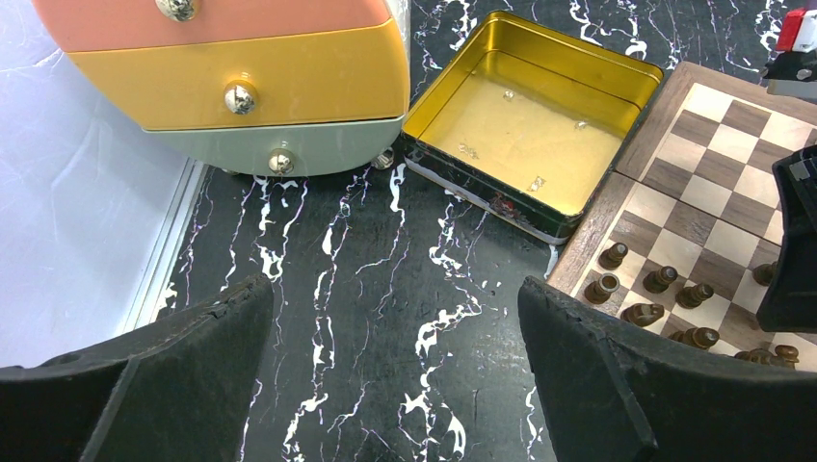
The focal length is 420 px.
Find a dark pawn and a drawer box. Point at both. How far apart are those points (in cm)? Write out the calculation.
Dark pawn: at (662, 276), depth ≈ 28.6 cm
Drawer box: at (92, 24), depth ≈ 24.4 cm
Gap in the image plane ≈ 39.5 cm
Depth gap = 28.6 - 24.4 = 4.2 cm
Straight-line distance = √(gap in the image plane² + depth gap²) = √(39.5² + 4.2²) = 39.7 cm
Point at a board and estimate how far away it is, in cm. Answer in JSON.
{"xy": [688, 199], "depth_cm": 32.8}
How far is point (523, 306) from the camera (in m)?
0.143
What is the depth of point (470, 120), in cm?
41.2
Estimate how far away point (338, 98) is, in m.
0.294
